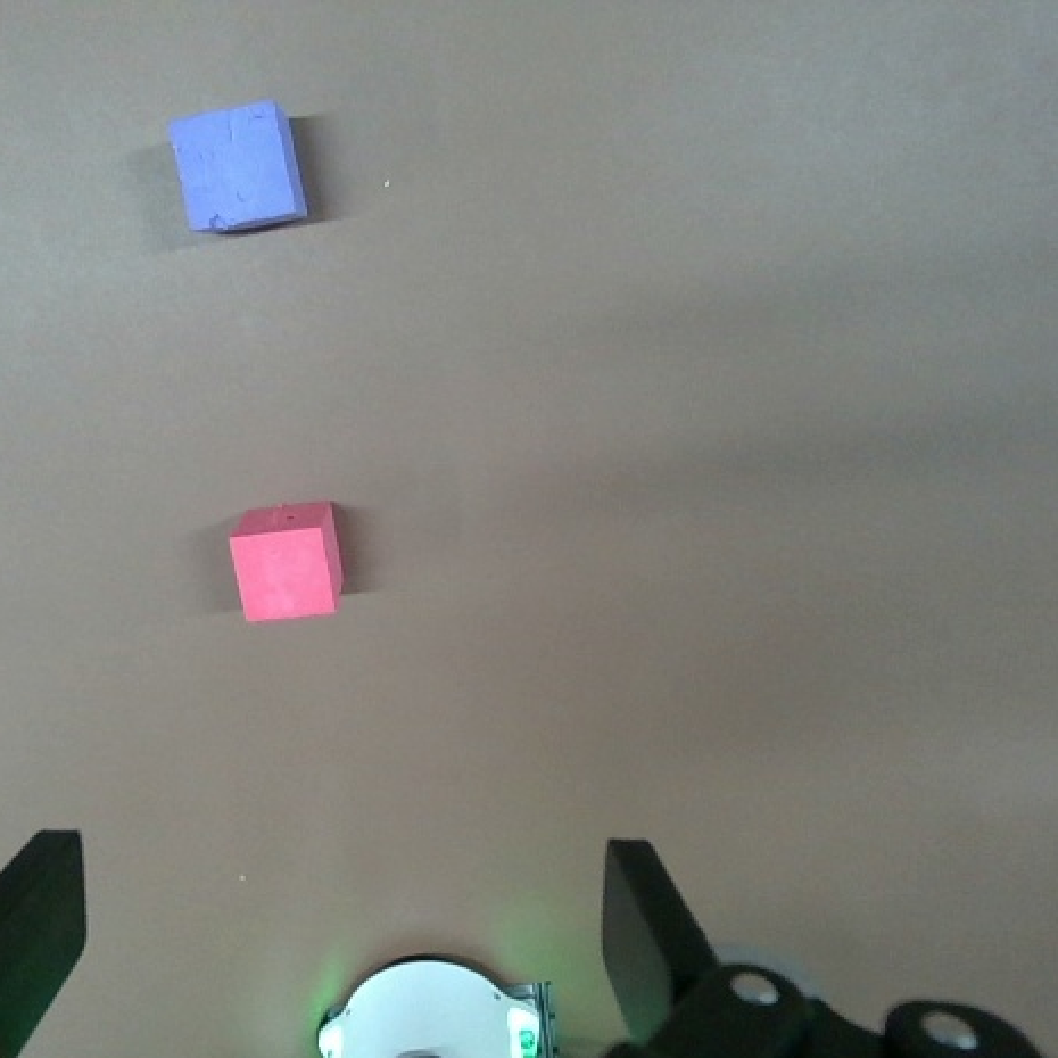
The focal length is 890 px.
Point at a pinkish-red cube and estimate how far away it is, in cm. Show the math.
Location: (285, 565)
Endpoints: (279, 505), (294, 618)
Apparent size = √((294 − 279)² + (618 − 505)²) = 114 px
Real size ≈ 7.8 cm
Distance from the camera = focal length × real size ÷ apparent size = 890 × 7.8 ÷ 114 = 60.9 cm
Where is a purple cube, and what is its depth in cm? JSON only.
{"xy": [235, 164], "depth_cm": 48.8}
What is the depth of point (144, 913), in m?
0.726
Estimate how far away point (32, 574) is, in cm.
63.1
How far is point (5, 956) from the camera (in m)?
0.121
